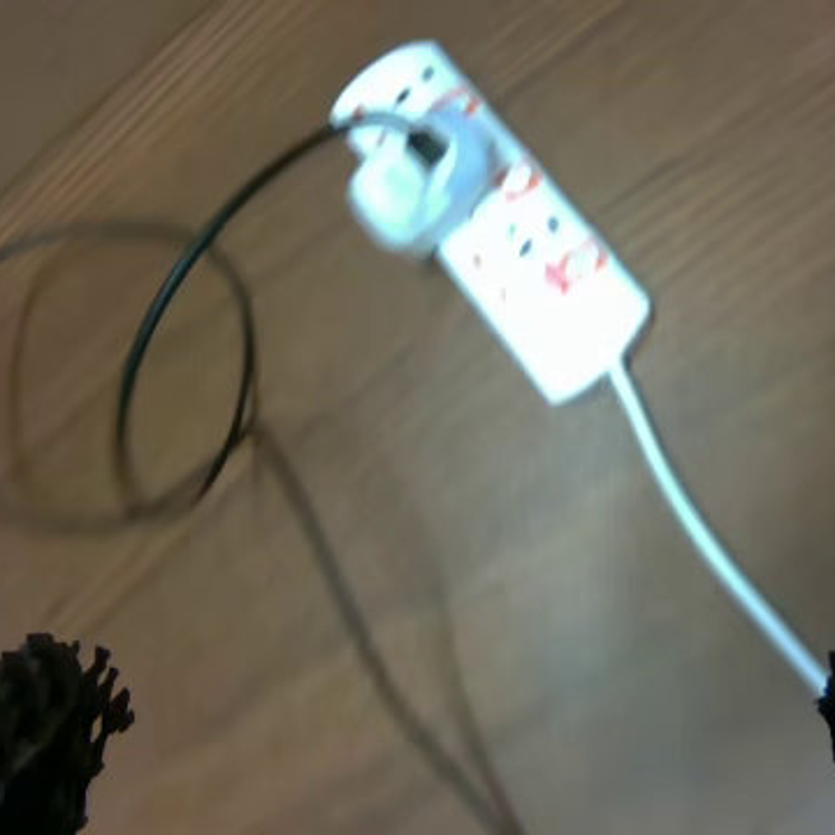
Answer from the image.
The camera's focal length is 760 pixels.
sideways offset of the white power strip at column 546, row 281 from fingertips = Right 3.0 centimetres
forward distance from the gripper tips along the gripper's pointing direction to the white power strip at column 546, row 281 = 29.1 centimetres
